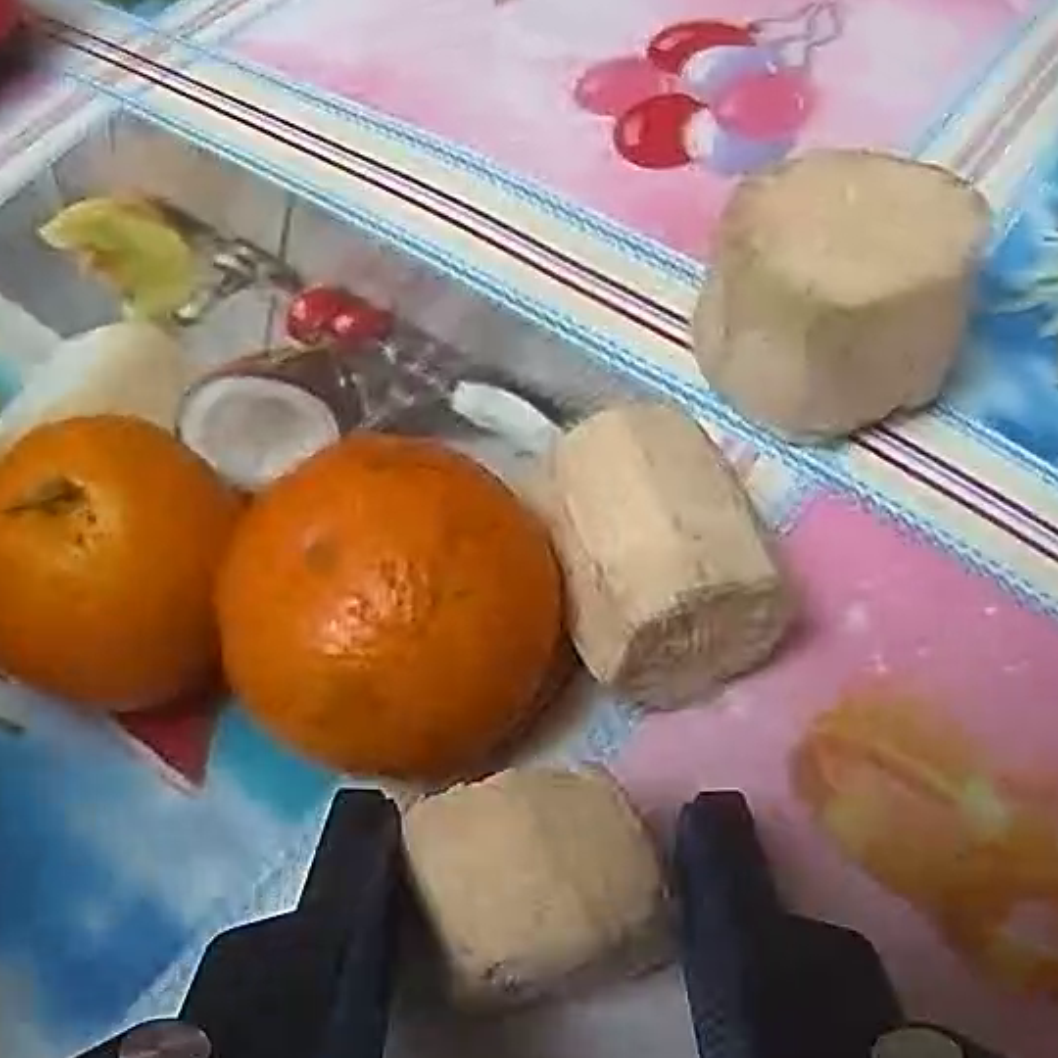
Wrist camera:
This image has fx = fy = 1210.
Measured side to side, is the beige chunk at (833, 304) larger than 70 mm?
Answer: no
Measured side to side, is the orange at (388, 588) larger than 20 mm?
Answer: yes
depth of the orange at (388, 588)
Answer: 114 mm
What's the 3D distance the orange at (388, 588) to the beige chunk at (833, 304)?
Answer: 60 mm
